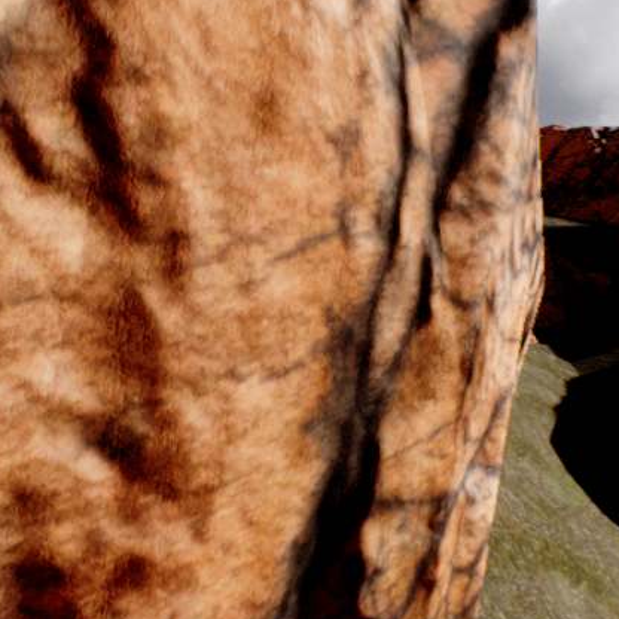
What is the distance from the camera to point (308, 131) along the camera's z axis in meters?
3.21

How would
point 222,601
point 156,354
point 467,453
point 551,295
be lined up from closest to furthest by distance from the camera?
point 156,354 < point 222,601 < point 467,453 < point 551,295

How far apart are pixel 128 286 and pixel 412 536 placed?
12.6 feet

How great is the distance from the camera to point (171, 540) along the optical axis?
318 centimetres

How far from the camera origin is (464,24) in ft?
14.1

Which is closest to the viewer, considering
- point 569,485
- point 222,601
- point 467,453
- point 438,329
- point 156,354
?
point 156,354

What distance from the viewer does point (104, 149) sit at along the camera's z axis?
2.43 m

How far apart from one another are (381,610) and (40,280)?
4482mm

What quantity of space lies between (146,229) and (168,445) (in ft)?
4.59

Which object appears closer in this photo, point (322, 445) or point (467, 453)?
point (322, 445)

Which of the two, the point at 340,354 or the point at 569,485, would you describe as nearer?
the point at 340,354

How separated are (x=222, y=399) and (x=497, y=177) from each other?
11.0ft

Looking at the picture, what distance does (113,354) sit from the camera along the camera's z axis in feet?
8.80

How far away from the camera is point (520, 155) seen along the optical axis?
5.05 metres

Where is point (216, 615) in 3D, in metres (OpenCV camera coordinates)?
(-0.72, 2.31, 3.55)

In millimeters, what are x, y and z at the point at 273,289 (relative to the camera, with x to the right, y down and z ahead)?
(-266, -138, 3281)

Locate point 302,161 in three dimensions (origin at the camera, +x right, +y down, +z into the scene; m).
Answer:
(-0.06, -1.00, 3.22)

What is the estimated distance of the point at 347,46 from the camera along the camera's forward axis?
3.41 m

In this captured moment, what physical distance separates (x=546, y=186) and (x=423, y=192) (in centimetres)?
4811

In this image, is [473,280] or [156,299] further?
[473,280]

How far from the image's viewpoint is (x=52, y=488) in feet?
8.59

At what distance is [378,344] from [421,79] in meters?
2.27

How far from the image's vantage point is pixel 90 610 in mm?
2915
